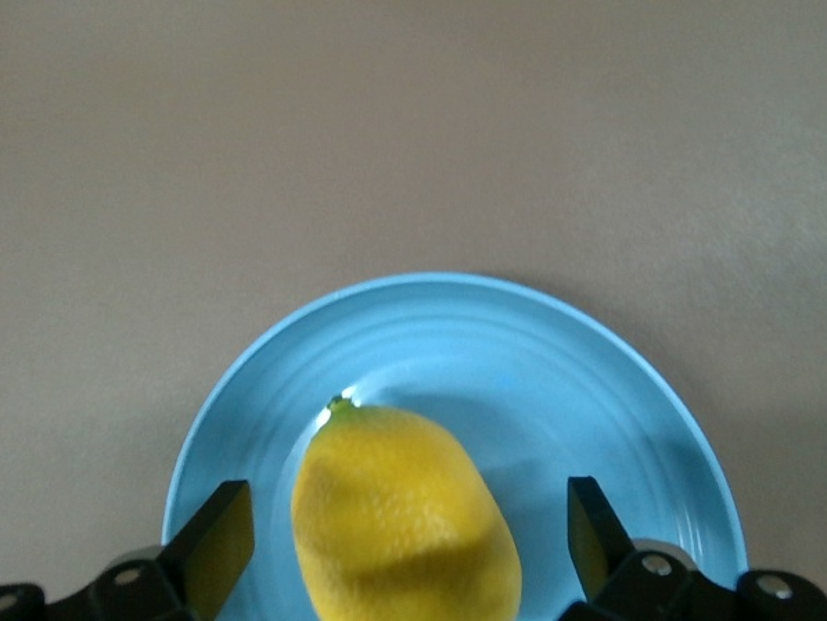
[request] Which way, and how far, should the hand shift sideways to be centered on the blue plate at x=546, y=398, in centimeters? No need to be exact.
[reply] right: 5 cm
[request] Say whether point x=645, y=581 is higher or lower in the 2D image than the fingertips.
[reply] lower
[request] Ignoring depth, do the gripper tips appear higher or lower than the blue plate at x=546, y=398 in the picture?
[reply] lower
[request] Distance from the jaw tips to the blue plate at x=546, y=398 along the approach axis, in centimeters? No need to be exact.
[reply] approximately 2 cm
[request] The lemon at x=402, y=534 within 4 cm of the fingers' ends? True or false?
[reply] true
